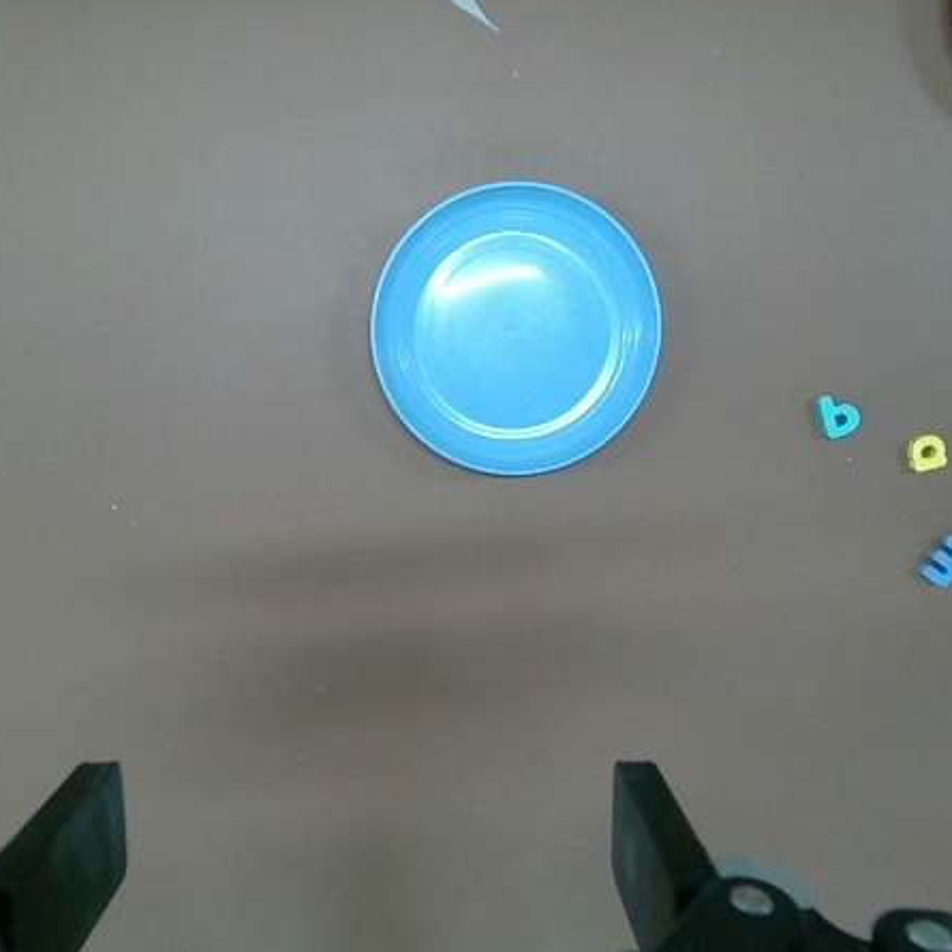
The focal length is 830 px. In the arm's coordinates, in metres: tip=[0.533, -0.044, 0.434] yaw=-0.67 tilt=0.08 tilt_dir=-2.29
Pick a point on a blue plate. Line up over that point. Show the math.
Blue plate: pixel (514, 324)
Spot straight below the gripper: (412, 454)
Gap right in the image ≈ 0.073 m
Gap up in the image ≈ 0.091 m
Image right, in the arm's axes = (cos(yaw), sin(yaw)) = (cos(-0.67), sin(-0.67)) = (0.784, -0.621)
Image up, in the arm's axes = (-sin(yaw), cos(yaw)) = (0.621, 0.784)
Move = gap right * image right + gap up * image up = 0.073 * (0.784, -0.621) + 0.091 * (0.621, 0.784) = (0.114, 0.026) m
New position = tip + move = (0.533, -0.044) + (0.114, 0.026) = (0.647, -0.018) m
Distance to move = sqrt(0.114^2 + 0.026^2) = 0.117 m
Lined up before the move (within 0.02 m)? 0.117 >= 0.02, so no
